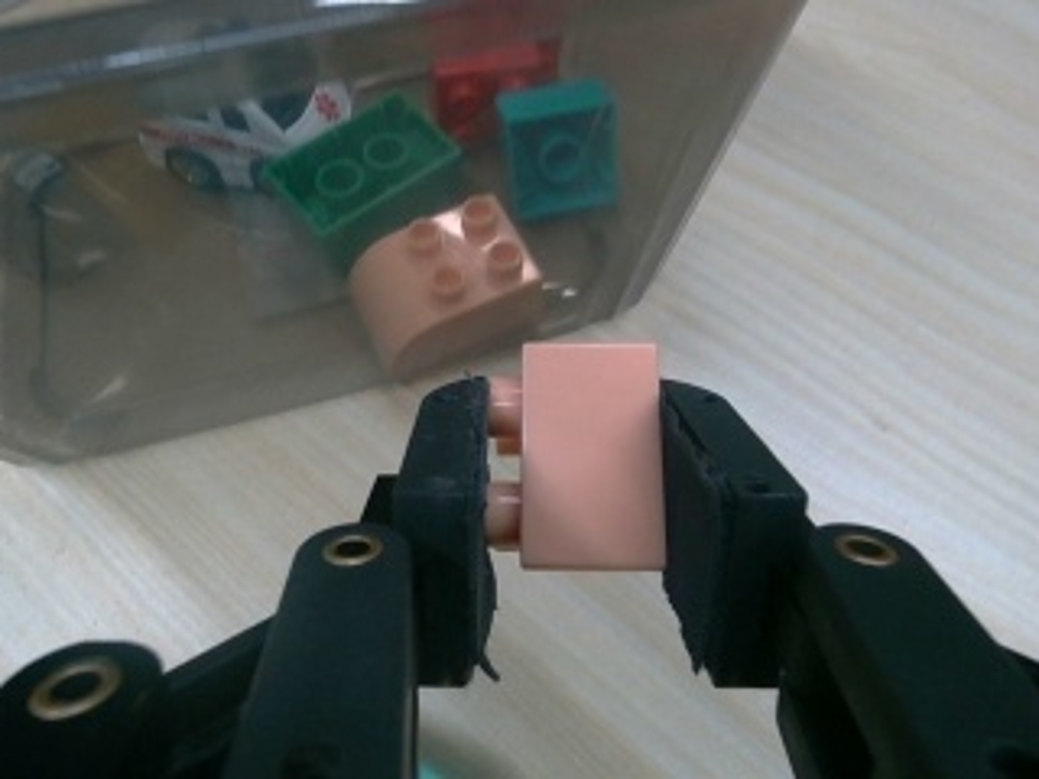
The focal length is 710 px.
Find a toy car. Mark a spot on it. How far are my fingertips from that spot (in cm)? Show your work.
Where the fingertips would meet: pixel (564, 430), depth: about 11.2 cm
Toy car: pixel (215, 144), depth: about 9.9 cm
Forward = object depth - fingertip depth = 9.9 - 11.2 = -1.3 cm
Right of the fingertips: about -5.0 cm
Down from the fingertips: about -4.1 cm
Total distance = sqrt(forward^2 + right^2 + down^2) = sqrt((-1.3)^2 + (-5.0)^2 + (-4.1)^2) = 6.6 cm
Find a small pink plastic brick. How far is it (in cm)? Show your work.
Position in the image: (446, 284)
Edges: (365, 320), (527, 252)
Size in pixels = sqrt((527 - 365)^2 + (320 - 252)^2) = 176 px
True size: about 4.0 cm
Depth = focal length * true size / size in pixels = 710 * 4.0 / 176 = 16.1 cm
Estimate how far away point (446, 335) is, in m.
0.181
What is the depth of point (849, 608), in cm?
6.0
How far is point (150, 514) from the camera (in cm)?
18.6
